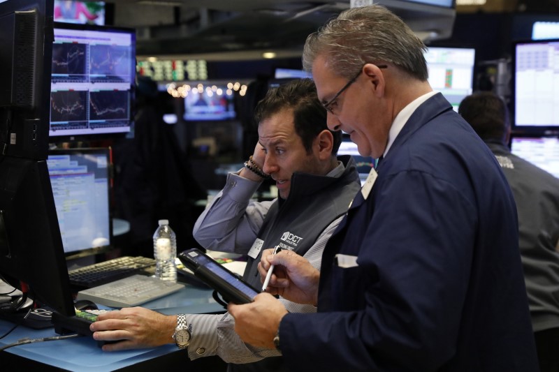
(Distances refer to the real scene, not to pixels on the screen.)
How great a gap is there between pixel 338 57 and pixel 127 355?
96 centimetres

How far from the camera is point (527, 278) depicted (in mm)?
2420

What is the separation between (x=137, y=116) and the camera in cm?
502

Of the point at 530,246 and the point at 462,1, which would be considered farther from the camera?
the point at 462,1

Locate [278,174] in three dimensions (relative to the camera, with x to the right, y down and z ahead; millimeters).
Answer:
(-3, -38, 2025)

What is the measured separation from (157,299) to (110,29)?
1.07 metres

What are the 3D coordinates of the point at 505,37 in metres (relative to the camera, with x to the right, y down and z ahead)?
(2.90, -1.91, 8.20)

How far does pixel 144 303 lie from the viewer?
2.10 meters

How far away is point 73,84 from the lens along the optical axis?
2375 millimetres

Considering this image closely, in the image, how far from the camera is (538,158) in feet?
11.2

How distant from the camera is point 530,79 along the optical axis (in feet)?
11.1

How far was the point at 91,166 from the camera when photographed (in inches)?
96.5

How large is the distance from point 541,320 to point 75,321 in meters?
1.65

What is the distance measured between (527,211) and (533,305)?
36 cm

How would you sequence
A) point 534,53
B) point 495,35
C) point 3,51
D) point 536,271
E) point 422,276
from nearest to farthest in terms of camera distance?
point 422,276 < point 3,51 < point 536,271 < point 534,53 < point 495,35

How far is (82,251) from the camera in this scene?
2.46m

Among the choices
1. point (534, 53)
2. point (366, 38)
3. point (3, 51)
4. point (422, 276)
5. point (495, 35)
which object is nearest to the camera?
point (422, 276)

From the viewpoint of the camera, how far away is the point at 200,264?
156 cm

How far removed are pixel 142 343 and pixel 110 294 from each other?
46 centimetres

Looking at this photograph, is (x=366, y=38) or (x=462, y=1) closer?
(x=366, y=38)

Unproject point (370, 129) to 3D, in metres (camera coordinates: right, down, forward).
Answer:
(0.19, -0.12, 1.32)

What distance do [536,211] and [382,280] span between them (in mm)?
1591

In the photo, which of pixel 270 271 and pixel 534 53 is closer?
pixel 270 271
